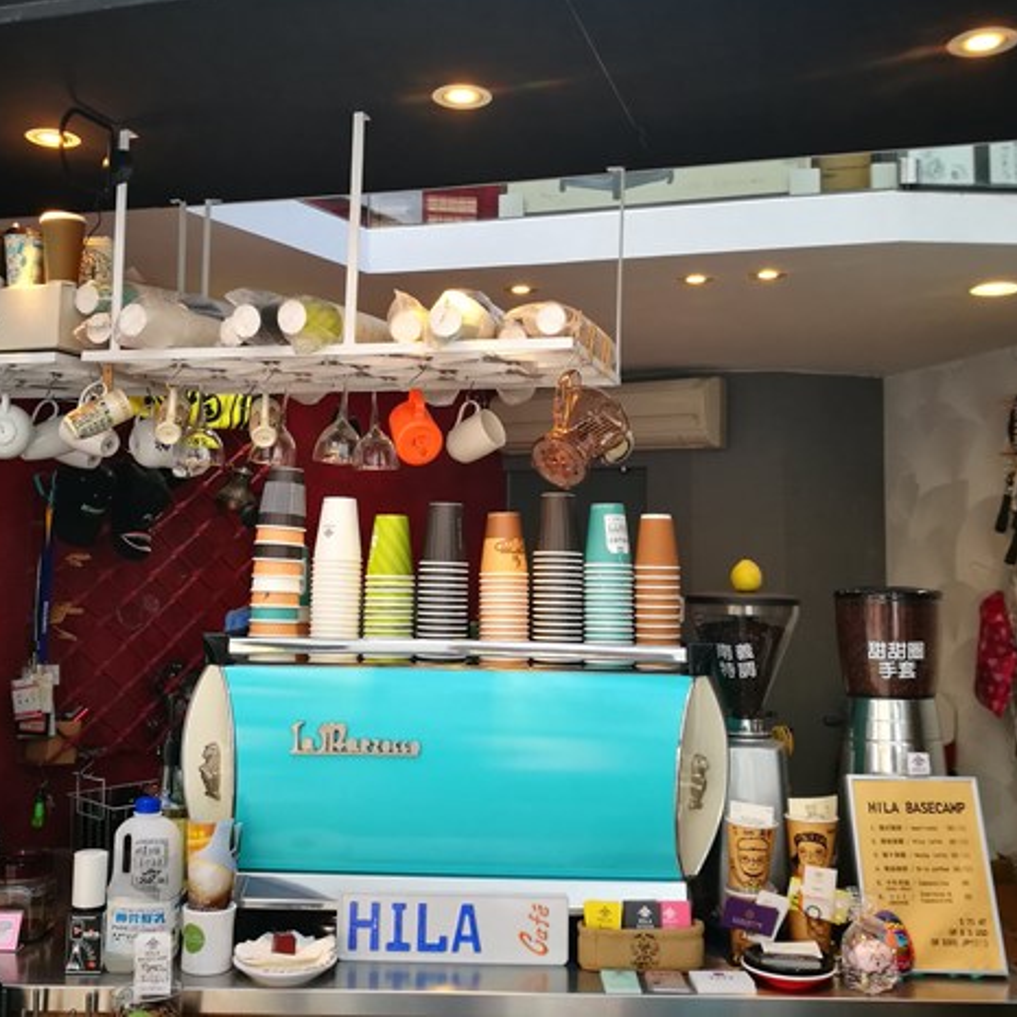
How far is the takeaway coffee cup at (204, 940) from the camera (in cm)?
194.5
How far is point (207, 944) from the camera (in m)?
1.902
